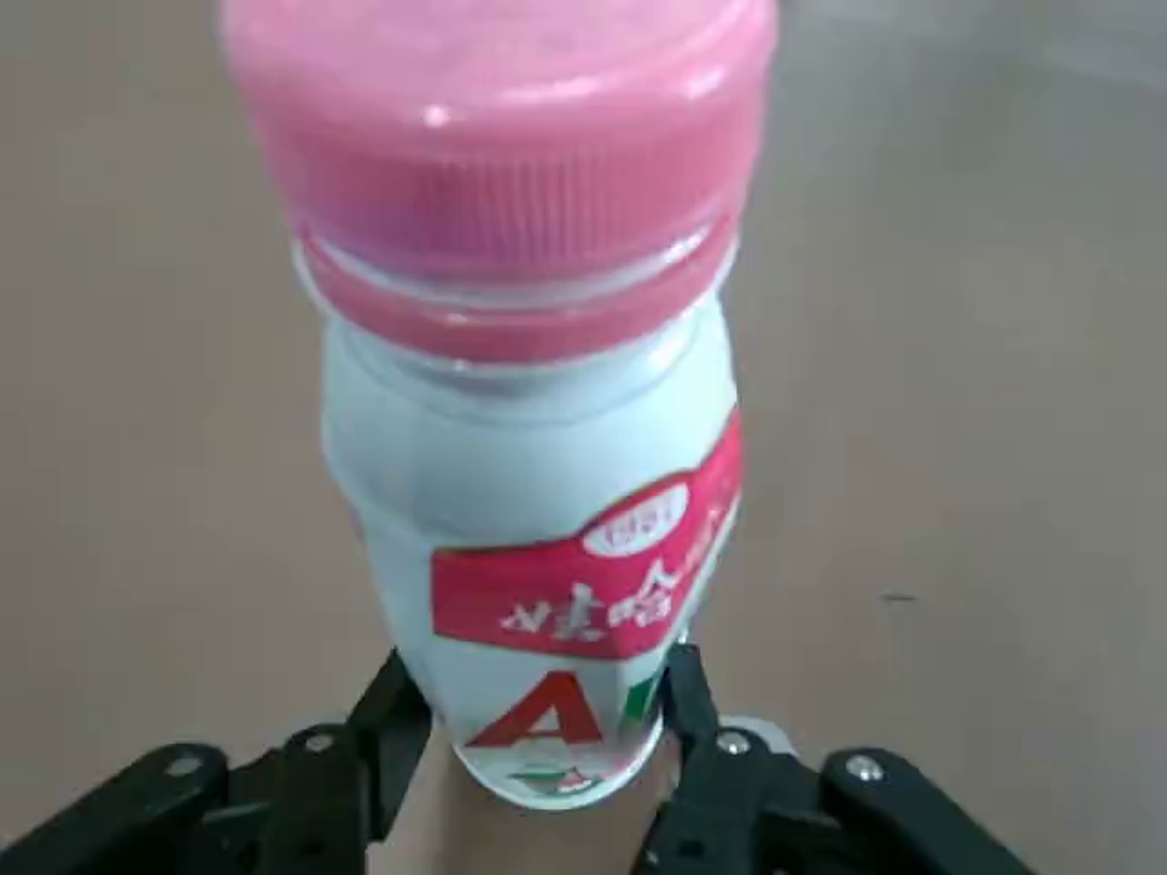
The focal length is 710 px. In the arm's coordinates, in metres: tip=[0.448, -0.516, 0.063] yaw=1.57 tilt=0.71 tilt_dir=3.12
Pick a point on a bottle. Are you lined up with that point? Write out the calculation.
Bottle: pixel (547, 440)
Going straight down, the gripper lands at: (549, 676)
Offset right in the picture ≈ 0.004 m
Offset up in the picture ≈ -0.005 m (measured parallel to the ground, though from here the point appears above the landing spot)
Picture right, in the arm's axes = (cos(yaw), sin(yaw)) = (cos(1.57), sin(1.57)) = (0.001, 1.000)
Picture up, in the arm's axes = (-sin(yaw), cos(yaw)) = (-1.000, 0.001)
Move = offset right × picture right + offset up × picture up = 0.004 × (0.001, 1.000) + (-0.005) × (-1.000, 0.001) = (0.005, 0.004) m
Goal = tip + move = (0.448, -0.516) + (0.005, 0.004) = (0.453, -0.512) m
Length of the move = √(0.005² + 0.004²) = 0.006 m
Lined up (within 0.02 m)? 0.006 < 0.02, so yes
